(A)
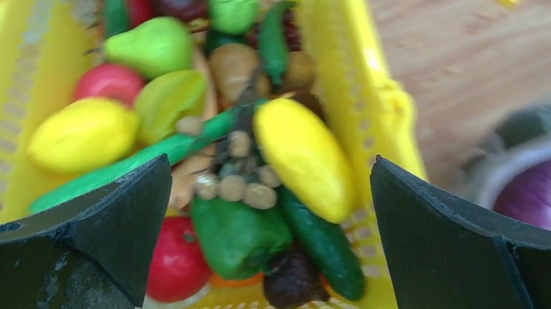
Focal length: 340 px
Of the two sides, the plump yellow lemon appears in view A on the left.
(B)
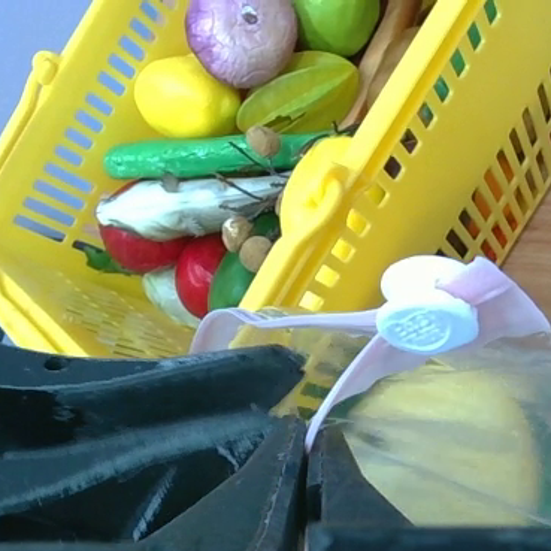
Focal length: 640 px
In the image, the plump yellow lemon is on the left.
